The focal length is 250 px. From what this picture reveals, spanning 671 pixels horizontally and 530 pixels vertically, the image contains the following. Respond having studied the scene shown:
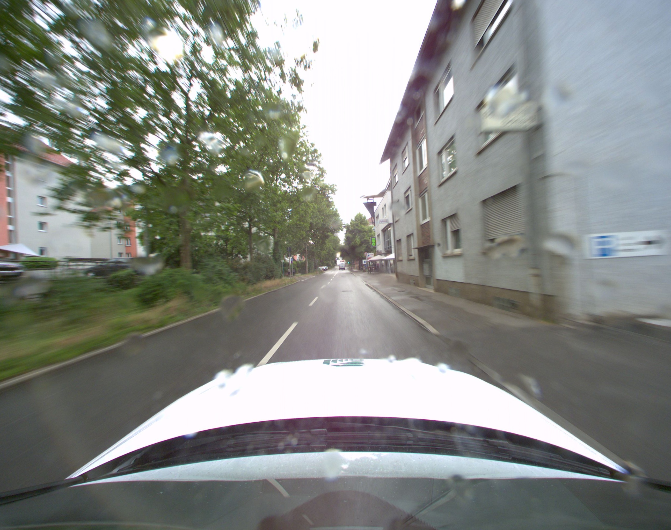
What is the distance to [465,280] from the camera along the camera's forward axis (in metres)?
9.17

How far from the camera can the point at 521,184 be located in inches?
240

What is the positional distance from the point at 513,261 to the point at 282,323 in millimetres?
6319

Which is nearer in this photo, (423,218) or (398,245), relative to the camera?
(423,218)

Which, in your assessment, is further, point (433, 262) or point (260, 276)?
point (260, 276)

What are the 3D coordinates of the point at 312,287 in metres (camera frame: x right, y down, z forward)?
(-2.03, 1.72, 18.17)

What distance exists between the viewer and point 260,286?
51.6ft

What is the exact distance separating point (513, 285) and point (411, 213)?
9.54 metres

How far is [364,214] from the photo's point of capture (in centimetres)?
6337

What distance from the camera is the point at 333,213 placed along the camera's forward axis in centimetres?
4602

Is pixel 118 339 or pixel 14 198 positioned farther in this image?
pixel 14 198

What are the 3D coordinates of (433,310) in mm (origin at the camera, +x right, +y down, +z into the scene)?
(2772, 1371, 7487)

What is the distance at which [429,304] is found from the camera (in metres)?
8.56

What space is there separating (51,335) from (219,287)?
215 inches

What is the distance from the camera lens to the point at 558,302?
5.24 m

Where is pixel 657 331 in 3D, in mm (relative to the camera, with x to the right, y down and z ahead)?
(5427, 1150, 4298)

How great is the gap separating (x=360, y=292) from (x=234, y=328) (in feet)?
26.9

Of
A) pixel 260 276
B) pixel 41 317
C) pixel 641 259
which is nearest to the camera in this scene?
pixel 41 317

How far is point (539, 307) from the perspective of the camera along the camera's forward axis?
5.75m

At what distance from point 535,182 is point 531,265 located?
6.11ft

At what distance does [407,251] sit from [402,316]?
10.6 m

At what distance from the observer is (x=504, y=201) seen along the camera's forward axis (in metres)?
6.87

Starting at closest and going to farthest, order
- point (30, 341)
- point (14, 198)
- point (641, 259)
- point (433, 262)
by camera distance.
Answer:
point (30, 341)
point (641, 259)
point (433, 262)
point (14, 198)
